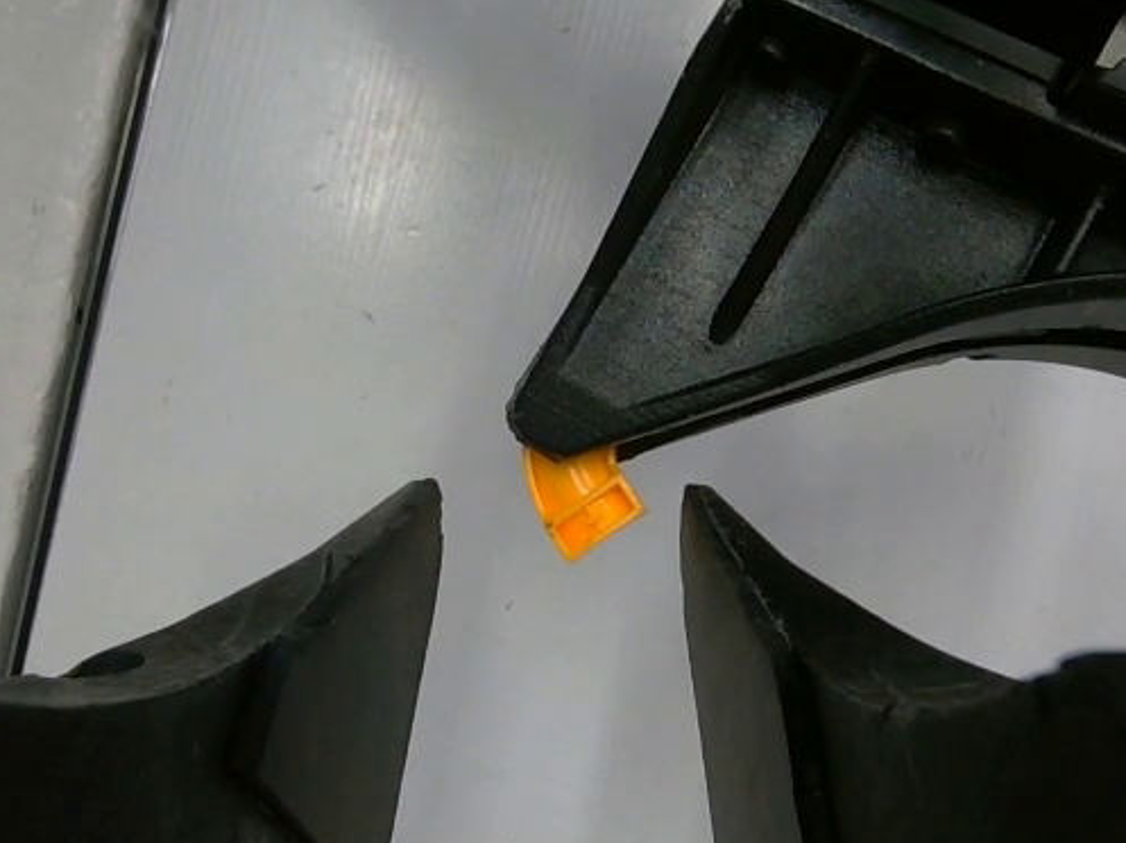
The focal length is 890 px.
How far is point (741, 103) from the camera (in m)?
0.142
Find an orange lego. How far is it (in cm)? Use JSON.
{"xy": [590, 504], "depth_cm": 14.9}
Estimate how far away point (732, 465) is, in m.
0.384
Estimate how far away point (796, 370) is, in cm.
13.8
